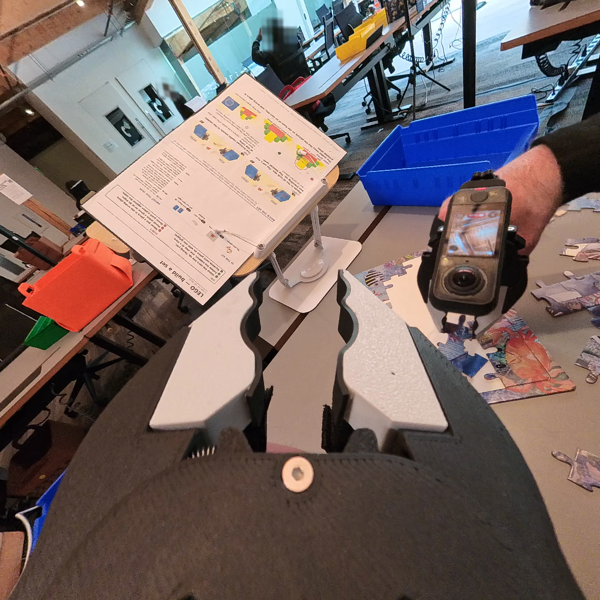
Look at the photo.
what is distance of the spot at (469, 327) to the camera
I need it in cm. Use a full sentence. The spot at (469, 327) appears at a camera distance of 37.3 centimetres.
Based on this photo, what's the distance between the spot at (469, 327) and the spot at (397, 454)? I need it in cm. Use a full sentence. The vector from the spot at (469, 327) to the spot at (397, 454) has a length of 38.5 centimetres.
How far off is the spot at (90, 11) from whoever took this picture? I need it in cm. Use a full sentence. The depth at the spot at (90, 11) is 480.5 centimetres.
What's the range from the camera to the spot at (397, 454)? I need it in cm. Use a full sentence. The depth of the spot at (397, 454) is 6.2 centimetres.
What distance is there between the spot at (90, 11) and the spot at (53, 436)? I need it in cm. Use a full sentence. The spot at (53, 436) lies at a distance from the spot at (90, 11) of about 751.5 centimetres.
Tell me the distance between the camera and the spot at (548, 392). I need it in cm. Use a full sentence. The spot at (548, 392) sits 28.9 centimetres from the camera.
